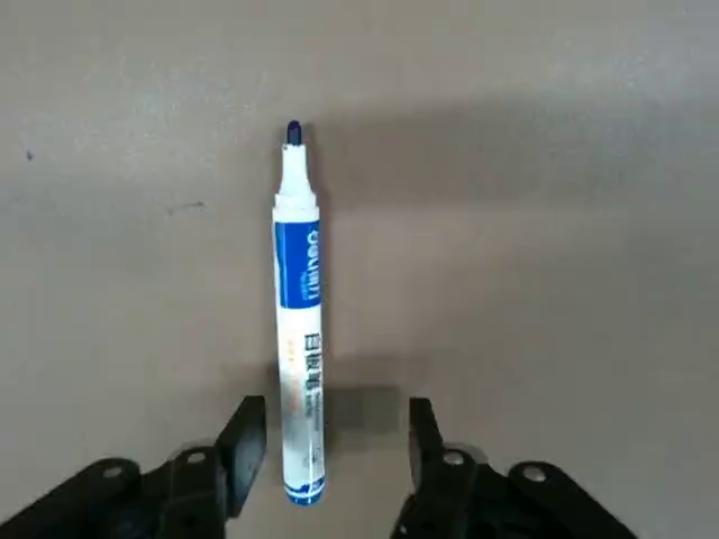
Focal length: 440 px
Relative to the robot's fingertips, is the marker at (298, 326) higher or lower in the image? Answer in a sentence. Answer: The marker at (298, 326) is higher in the image.
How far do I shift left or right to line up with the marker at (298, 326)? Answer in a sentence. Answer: It comes to 0.012 meters left.
